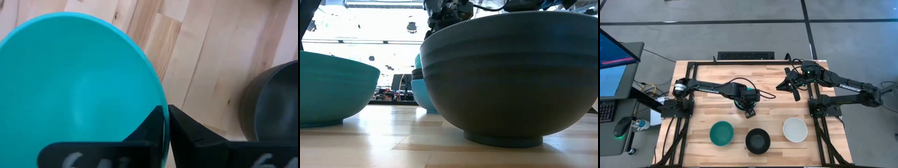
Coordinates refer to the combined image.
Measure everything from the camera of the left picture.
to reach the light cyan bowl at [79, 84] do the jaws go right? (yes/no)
No
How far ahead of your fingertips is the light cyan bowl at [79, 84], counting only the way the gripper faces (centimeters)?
4.7 centimeters in the pointing direction.
